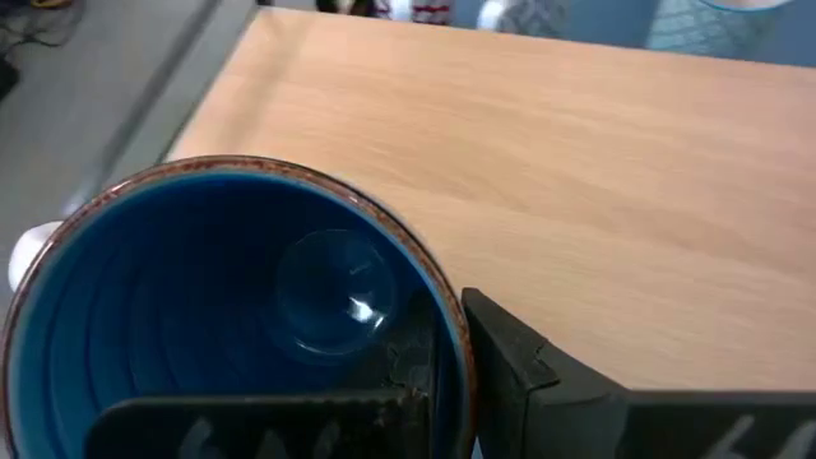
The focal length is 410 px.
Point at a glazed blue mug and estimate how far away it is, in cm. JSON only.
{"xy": [217, 286], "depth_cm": 12.8}
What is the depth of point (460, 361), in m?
0.077
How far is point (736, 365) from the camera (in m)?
0.166
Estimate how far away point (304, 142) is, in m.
0.245
